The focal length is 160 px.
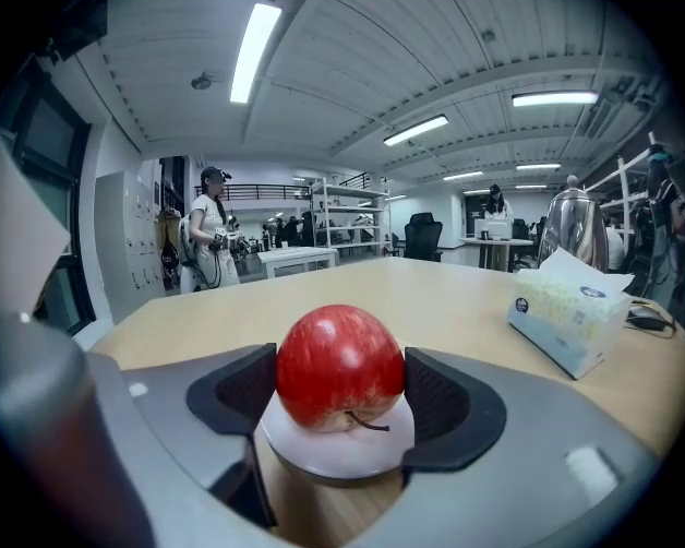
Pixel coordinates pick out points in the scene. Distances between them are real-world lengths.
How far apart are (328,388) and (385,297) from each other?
0.920 feet

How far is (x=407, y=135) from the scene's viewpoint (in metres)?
2.11

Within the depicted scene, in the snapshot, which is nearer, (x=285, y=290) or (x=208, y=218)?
(x=285, y=290)

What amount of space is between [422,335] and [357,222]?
380.7cm

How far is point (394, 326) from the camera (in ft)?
0.74

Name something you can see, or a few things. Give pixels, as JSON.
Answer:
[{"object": "white plate", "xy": [320, 457]}, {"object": "red apple", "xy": [340, 368]}]

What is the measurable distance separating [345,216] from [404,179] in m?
2.66

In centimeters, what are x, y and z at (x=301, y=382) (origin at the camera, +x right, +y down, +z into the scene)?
(-2.0, 5.3, 7.1)

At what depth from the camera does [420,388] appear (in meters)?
0.07

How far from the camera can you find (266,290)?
16.49 inches

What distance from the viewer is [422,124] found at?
1766 mm

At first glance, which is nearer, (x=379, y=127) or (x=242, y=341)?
(x=242, y=341)

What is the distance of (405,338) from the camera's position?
0.640 feet

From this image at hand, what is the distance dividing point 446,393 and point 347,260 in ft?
12.48

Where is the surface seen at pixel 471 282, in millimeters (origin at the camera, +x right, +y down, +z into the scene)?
(326, 23, 355)

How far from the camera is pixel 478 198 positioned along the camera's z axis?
424.8 cm

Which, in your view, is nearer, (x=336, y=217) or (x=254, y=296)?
(x=254, y=296)

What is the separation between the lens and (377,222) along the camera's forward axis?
4305mm
